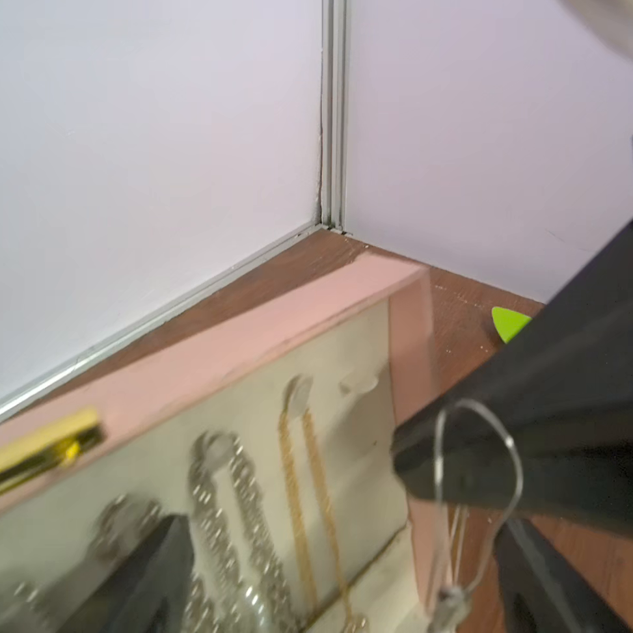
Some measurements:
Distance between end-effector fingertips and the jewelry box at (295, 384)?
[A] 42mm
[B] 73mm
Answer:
A
